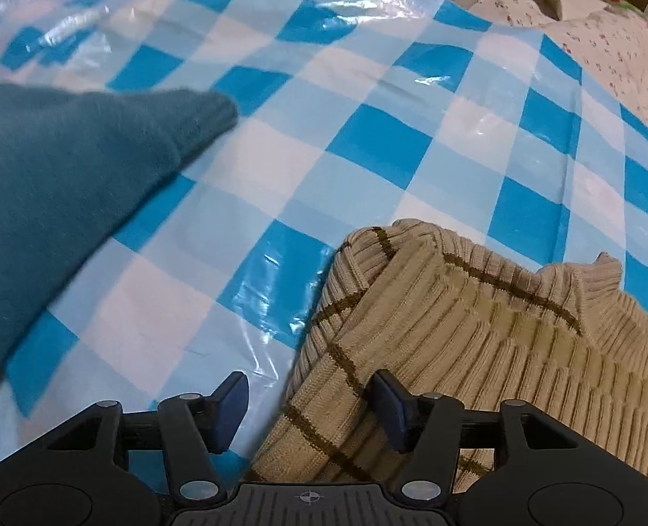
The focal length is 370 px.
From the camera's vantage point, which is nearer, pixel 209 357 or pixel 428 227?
pixel 209 357

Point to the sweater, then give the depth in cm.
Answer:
(488, 333), 17.2 cm

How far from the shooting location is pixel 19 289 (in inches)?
5.94

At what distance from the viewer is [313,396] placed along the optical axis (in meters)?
0.143

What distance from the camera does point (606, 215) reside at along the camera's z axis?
0.228m

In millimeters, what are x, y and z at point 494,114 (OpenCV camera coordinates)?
(133, -117, 259)

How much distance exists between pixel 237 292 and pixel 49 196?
115mm

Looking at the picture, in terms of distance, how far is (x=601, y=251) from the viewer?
21.2 cm

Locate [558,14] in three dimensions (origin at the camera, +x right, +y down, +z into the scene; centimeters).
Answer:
(37.6, -40.5, 41.9)

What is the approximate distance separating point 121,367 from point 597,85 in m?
0.481

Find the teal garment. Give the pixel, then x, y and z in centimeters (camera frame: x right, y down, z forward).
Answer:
[6,190], at (-16.5, -4.2, 14.3)

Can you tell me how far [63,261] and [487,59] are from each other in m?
0.353

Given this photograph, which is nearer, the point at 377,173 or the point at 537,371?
the point at 537,371

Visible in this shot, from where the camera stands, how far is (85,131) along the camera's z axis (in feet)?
0.561

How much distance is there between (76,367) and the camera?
0.162 metres

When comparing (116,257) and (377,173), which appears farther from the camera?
(377,173)

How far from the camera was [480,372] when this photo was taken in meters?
0.162

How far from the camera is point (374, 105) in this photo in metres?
0.253

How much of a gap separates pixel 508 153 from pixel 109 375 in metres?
0.291
